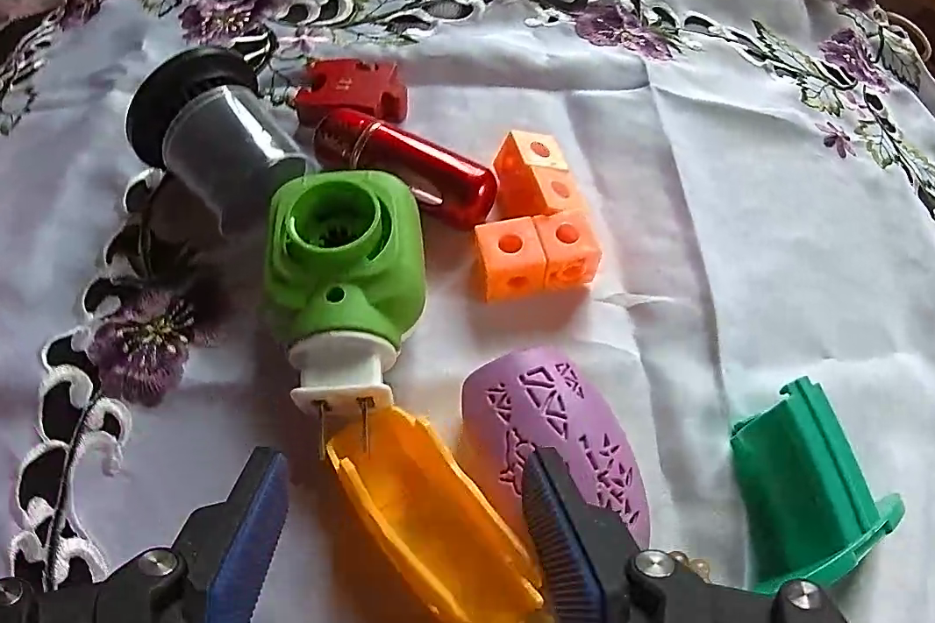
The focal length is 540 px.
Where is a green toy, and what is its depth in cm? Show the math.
Position in the image: (345, 258)
Opposite edges: (345, 172), (345, 413)
Span in pixels = 413 - 172 = 241 px
Actual span: about 7.2 cm
Depth = focal length * actual span / span in pixels = 540 * 7.2 / 241 = 16.1 cm
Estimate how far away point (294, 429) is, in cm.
16.2
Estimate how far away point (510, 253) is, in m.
0.171
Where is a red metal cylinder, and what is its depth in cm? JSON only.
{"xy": [452, 187], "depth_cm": 18.5}
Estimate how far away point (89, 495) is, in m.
0.149
